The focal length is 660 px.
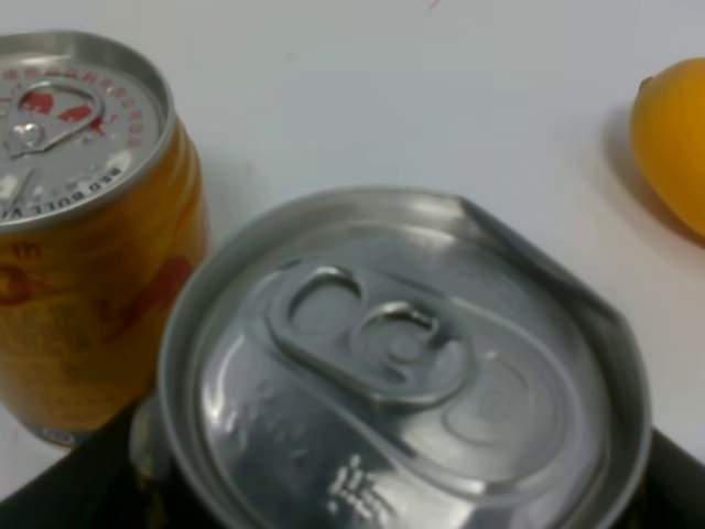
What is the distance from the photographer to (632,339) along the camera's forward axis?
8.15 inches

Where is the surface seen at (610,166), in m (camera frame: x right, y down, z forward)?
(0.104, -0.041, 0.267)

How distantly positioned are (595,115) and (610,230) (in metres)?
0.069

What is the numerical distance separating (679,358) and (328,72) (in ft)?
0.602

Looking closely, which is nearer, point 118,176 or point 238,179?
point 118,176

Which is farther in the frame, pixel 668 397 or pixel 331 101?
pixel 331 101

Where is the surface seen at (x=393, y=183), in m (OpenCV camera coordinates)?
(0.017, -0.033, 0.253)

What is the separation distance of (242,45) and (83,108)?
0.590 feet

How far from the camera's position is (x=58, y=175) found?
4.99 inches

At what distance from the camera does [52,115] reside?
0.138 m

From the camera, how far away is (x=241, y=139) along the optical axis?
0.265m

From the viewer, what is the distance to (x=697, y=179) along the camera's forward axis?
8.39 inches

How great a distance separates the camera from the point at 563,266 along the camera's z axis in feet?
0.756

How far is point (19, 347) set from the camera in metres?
0.136

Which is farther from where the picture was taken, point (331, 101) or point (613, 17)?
point (613, 17)

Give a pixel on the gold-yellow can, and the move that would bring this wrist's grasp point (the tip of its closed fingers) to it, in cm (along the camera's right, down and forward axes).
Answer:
[77,219], offset (-5.4, -4.0, 0.1)

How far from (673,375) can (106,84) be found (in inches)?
7.10

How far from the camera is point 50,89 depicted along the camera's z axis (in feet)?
0.469
